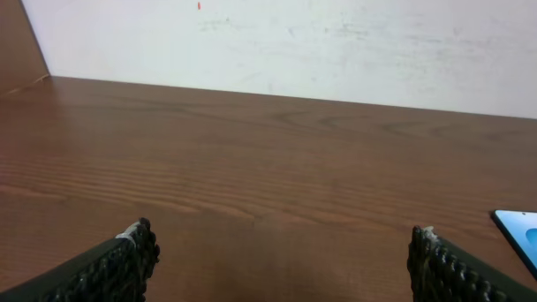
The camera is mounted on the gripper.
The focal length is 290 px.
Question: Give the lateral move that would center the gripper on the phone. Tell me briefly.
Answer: To line the gripper up with the phone, it needs to move 28.0 cm right.

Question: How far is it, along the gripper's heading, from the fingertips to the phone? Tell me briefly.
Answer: The axial distance from the jaws to the phone is 17.4 cm.

